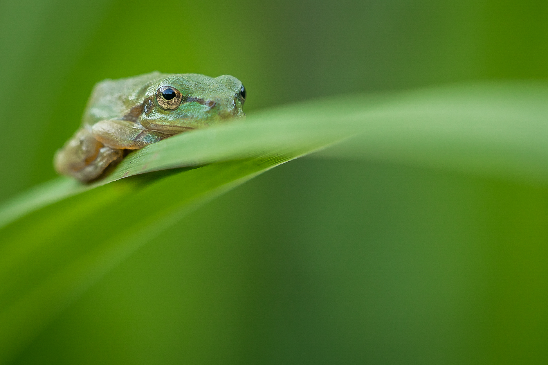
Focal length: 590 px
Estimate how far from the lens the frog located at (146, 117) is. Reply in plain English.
The camera sees the frog located at (146, 117) at a depth of 9.0cm.

